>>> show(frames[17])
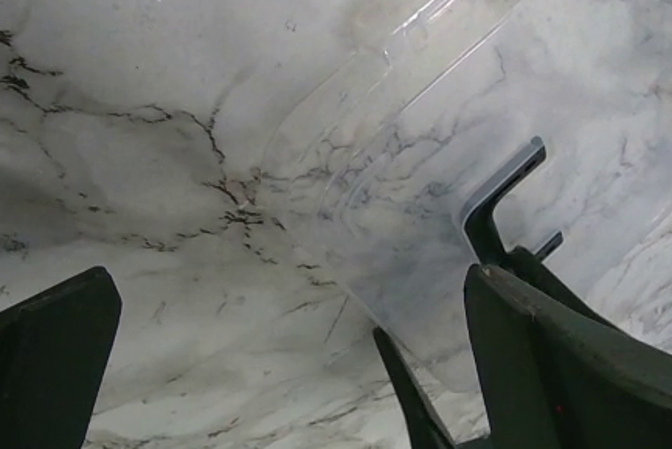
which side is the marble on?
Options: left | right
left
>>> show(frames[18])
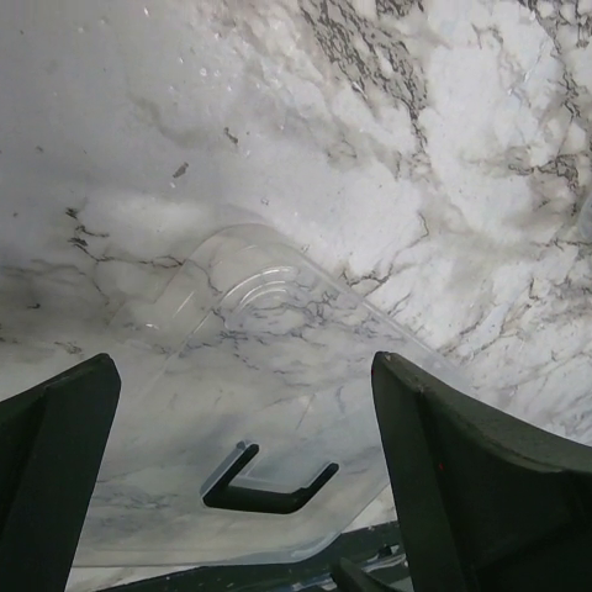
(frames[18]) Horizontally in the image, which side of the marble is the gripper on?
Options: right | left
right
